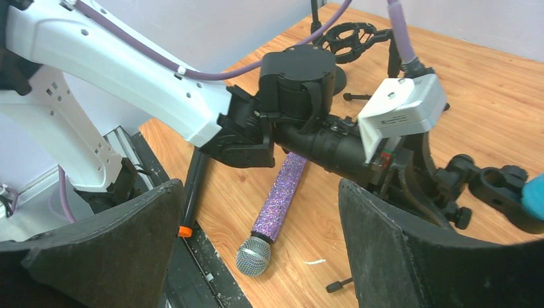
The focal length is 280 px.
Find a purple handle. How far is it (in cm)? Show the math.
Position in the image: (269, 221)
Opposite edges: (270, 191), (290, 200)
Size in the image = √((290 − 270)² + (200 − 191)²) = 22 px
Physical size ≈ 3.7 cm
Depth = focal length × physical size / size in the image = 280 × 3.7 / 22 = 47.1 cm
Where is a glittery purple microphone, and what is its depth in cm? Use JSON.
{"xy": [254, 251], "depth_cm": 39.8}
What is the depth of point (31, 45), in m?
0.21
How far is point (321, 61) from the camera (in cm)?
23.9
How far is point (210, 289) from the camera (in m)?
0.43
